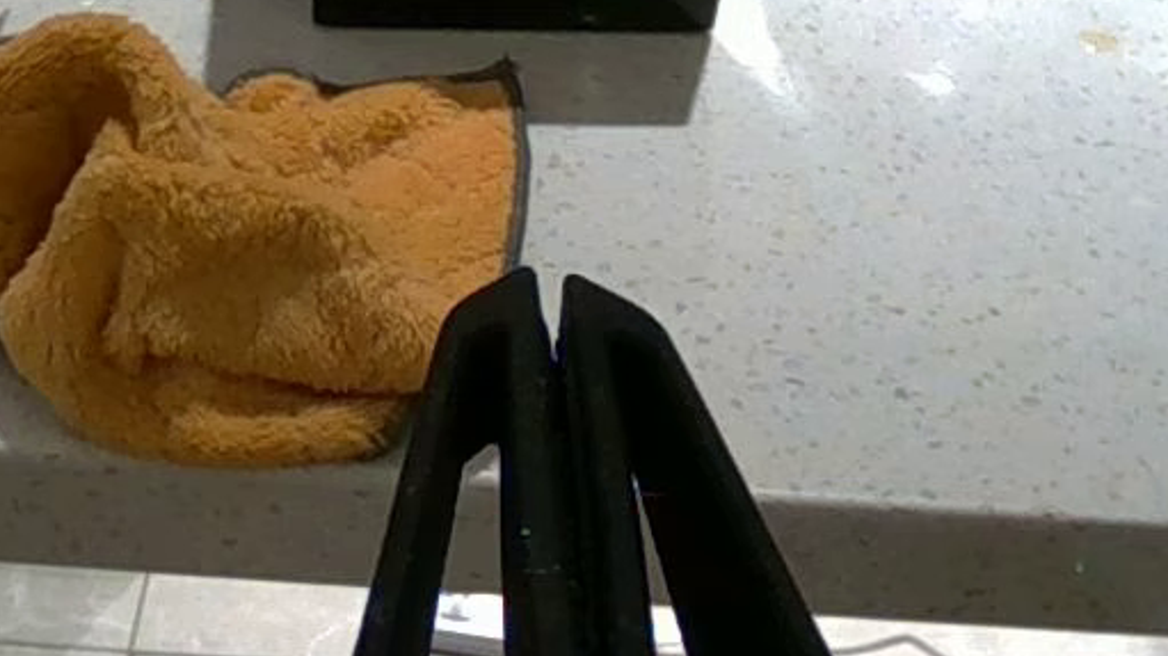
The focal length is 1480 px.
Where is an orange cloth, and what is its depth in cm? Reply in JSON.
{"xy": [211, 252], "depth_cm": 29.9}
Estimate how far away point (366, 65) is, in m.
0.461
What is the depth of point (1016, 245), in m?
0.404
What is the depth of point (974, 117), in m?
0.454
